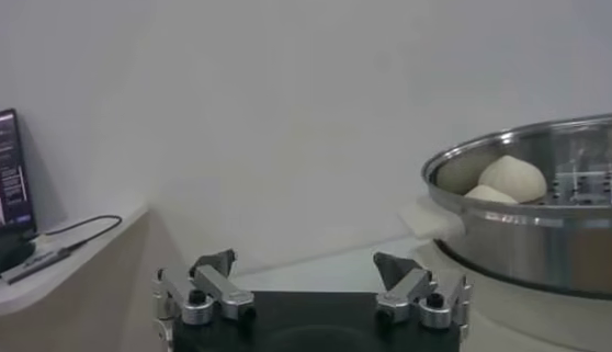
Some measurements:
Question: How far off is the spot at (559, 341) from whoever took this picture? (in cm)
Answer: 31.7cm

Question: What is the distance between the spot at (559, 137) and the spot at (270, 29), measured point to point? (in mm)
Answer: 497mm

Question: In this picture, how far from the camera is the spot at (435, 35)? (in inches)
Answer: 26.2in

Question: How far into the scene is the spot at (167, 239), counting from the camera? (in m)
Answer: 0.762m

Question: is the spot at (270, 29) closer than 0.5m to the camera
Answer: Nope

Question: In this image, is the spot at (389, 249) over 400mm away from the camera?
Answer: Yep

